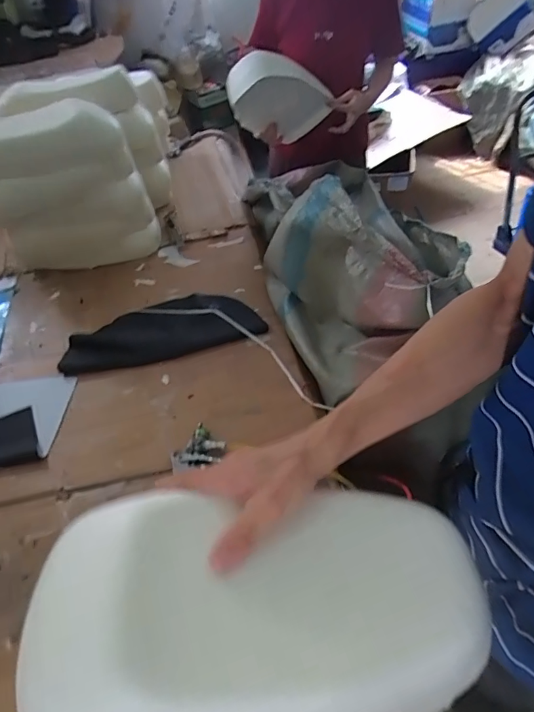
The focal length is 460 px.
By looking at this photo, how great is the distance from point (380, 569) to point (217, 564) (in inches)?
5.08

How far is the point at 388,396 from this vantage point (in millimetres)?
423

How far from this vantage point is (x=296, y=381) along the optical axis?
969 mm

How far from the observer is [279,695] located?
1.049 ft

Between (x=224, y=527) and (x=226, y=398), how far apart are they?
1.841ft

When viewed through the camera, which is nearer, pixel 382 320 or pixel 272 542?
pixel 272 542

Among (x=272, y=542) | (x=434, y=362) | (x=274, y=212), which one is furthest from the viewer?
(x=274, y=212)

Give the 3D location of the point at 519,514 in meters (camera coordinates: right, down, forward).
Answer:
(0.252, 0.158, 0.461)

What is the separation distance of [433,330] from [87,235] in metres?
1.086

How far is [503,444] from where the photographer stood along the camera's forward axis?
47.9 cm

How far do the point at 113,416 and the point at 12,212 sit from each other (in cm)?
59.2

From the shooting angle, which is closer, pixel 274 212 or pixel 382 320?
pixel 382 320

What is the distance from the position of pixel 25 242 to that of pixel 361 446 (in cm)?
112.7

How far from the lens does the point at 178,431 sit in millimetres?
885

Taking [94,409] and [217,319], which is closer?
[94,409]

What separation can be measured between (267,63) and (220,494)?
1.067 m

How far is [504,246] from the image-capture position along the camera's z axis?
2.217m

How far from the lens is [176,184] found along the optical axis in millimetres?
1452

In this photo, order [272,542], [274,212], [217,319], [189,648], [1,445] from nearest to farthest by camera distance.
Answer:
1. [189,648]
2. [272,542]
3. [1,445]
4. [217,319]
5. [274,212]

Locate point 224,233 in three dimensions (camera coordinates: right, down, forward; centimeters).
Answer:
(-12.3, -35.5, 134.5)

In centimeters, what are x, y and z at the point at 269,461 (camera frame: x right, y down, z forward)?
(0.3, 9.0, 39.7)

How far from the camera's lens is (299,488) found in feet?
1.282

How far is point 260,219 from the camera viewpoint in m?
1.395
